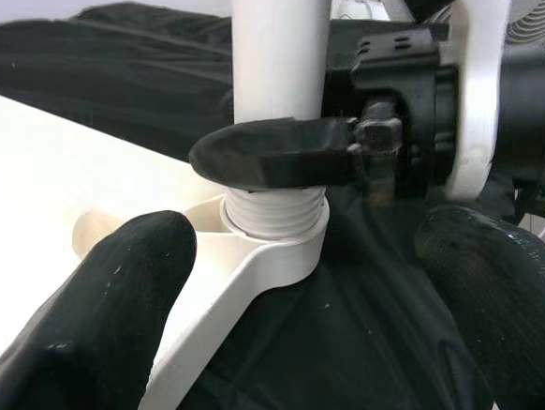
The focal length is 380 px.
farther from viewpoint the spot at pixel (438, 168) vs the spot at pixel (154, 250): The spot at pixel (438, 168)
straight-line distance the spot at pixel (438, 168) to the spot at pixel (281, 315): 10.4 cm
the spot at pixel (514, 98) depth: 12.1 cm
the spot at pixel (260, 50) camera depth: 13.8 cm
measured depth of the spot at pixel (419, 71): 12.3 cm
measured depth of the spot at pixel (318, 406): 15.5 cm
